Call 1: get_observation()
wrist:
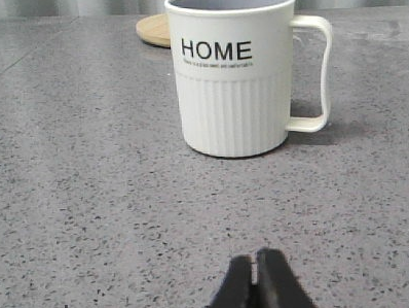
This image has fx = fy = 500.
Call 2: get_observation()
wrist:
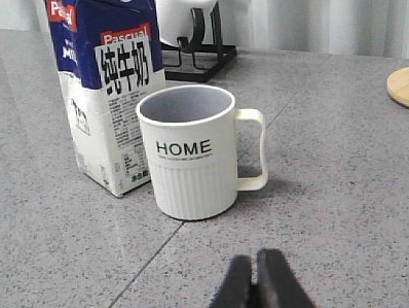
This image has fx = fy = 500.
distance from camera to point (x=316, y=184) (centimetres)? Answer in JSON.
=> {"value_cm": 47.4}
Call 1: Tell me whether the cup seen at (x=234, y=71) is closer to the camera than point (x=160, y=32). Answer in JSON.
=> {"value": true}
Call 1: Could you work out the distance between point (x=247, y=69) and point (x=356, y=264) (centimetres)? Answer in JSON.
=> {"value_cm": 13.5}
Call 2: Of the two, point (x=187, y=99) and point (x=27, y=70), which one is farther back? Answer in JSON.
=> {"value": "point (x=27, y=70)"}
